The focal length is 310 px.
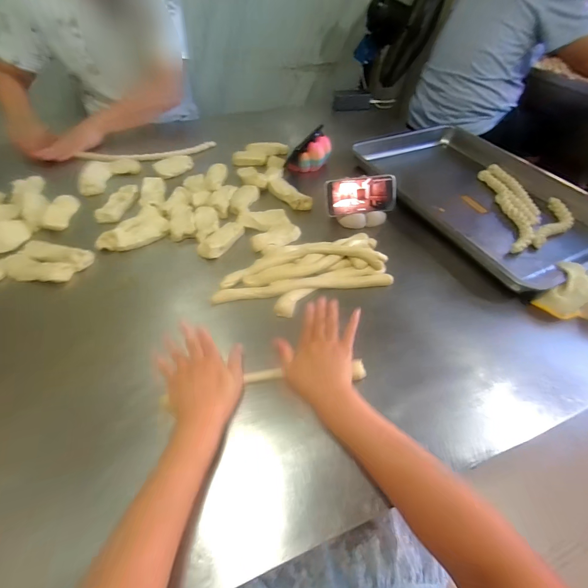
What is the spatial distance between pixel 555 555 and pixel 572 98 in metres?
1.715

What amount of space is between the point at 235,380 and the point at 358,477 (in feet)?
0.633

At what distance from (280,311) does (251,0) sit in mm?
1405

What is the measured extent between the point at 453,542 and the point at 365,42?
1.666m

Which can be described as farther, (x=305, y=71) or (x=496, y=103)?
(x=305, y=71)

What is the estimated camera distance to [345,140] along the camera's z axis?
121.2 cm

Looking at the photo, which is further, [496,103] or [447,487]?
[496,103]

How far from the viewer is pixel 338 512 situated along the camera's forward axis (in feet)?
1.164

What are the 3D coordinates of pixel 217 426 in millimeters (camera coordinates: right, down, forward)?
(-91, 159, 368)

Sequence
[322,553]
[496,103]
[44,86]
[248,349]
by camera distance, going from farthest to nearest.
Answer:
[496,103] > [44,86] > [248,349] > [322,553]

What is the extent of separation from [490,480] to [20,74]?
2.178m

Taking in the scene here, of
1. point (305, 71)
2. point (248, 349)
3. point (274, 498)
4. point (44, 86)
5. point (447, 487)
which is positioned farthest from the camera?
point (305, 71)

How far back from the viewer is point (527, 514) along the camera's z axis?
1.192m

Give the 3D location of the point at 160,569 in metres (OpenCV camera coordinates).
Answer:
(-0.122, 0.251, 0.280)

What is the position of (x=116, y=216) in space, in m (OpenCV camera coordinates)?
(-0.390, -0.171, 0.675)

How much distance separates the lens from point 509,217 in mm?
698

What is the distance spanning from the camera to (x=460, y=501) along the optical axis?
289 mm

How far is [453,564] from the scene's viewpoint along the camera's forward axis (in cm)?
28.1

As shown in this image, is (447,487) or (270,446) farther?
(270,446)

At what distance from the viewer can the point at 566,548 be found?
1.120m

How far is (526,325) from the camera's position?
1.737 feet

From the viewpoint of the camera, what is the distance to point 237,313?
69.4cm

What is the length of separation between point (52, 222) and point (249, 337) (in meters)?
0.472
